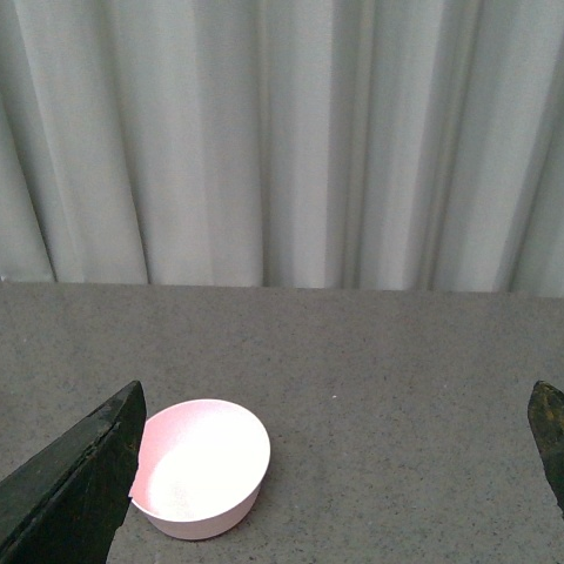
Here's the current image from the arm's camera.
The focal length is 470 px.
In the gripper frame, what's the up/down move from the current aim to the bowl at (203, 455)?
A. 28.7 cm down
B. 28.7 cm up

A

From the wrist camera, does the bowl at (203, 455) show up left or right of the gripper?
A. right
B. left

B

How much farther forward along the gripper's axis is the bowl at (203, 455) than the fingertips?
A. 43.1 cm
B. 22.5 cm

B

